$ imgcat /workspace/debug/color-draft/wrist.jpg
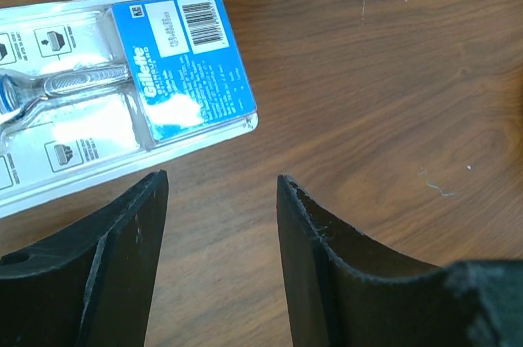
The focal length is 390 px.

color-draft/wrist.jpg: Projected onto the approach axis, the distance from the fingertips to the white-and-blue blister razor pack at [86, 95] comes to 7.2 centimetres.
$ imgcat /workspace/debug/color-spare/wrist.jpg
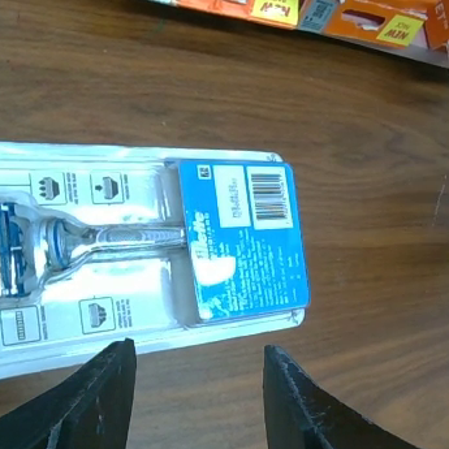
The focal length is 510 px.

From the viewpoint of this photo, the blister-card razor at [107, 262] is 24.5 centimetres away.
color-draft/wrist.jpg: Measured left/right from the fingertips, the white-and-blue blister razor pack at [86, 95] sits 7.8 centimetres left.
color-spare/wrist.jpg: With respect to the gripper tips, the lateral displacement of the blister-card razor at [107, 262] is 4.8 centimetres left.
